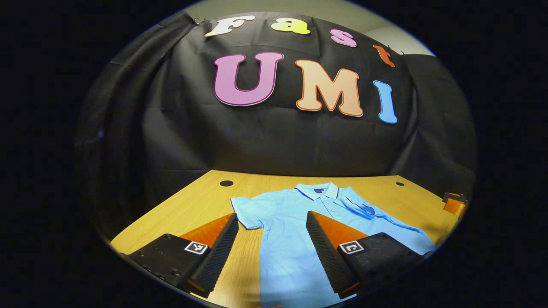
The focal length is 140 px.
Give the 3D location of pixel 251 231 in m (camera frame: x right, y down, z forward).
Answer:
(-0.047, 0.180, 0.249)

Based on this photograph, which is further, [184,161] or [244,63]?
[184,161]

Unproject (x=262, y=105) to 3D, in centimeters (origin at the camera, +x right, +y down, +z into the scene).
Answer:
(-4.7, -24.1, 53.1)

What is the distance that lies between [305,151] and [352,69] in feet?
1.81

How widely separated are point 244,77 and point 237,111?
0.18 metres

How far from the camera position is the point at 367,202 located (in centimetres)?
34.6

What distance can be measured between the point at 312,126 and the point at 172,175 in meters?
0.75

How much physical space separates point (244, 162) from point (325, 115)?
1.405 feet

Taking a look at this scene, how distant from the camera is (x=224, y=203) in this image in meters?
0.35

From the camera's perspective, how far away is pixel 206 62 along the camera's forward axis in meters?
0.45

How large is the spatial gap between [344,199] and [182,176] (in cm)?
72.8

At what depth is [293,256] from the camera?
17.9 centimetres

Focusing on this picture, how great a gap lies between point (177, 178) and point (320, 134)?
74.6cm

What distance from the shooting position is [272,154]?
1.932 ft

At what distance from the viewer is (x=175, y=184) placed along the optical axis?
594mm

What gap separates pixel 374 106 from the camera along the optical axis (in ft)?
1.69

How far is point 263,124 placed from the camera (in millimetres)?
553

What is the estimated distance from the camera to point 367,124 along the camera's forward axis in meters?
0.54

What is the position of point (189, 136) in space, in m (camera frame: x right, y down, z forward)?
(-0.395, -0.111, 0.550)

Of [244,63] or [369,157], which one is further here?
[369,157]
